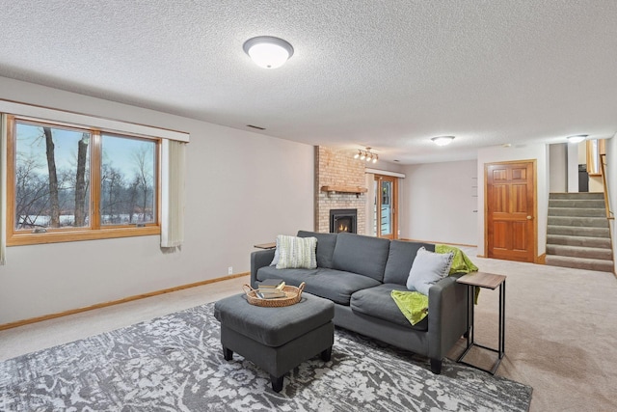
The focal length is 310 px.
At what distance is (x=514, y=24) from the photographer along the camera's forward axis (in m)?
2.02

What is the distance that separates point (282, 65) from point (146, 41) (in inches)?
40.7

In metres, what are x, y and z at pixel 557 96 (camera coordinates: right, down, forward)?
(2.66, -1.18, 3.34)

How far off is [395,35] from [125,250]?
3729mm

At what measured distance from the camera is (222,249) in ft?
15.9

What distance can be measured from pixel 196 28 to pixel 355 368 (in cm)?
264

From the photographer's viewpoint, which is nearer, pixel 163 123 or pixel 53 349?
pixel 53 349

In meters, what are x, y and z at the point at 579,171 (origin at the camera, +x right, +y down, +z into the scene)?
(7.64, -0.98, 8.79)

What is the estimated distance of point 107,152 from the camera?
3.75 m

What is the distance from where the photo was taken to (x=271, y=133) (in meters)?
5.34

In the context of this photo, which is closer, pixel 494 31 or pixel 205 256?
pixel 494 31

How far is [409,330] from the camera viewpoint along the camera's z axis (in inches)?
92.4

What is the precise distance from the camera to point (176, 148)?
13.8ft

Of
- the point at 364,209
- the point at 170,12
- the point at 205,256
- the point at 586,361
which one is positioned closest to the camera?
the point at 170,12

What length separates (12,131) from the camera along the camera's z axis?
3.02 meters

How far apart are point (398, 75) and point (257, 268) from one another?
8.51 feet

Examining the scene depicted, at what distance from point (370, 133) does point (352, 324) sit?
342 cm

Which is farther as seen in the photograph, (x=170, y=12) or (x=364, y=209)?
(x=364, y=209)

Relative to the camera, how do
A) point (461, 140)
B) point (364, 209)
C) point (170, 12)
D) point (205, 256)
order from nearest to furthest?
1. point (170, 12)
2. point (205, 256)
3. point (461, 140)
4. point (364, 209)

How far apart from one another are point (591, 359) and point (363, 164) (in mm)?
5593

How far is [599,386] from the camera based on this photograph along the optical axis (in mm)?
2119

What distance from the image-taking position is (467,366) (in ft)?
7.70

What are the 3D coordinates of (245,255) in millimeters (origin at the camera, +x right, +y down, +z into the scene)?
(-1045, 814, 5168)
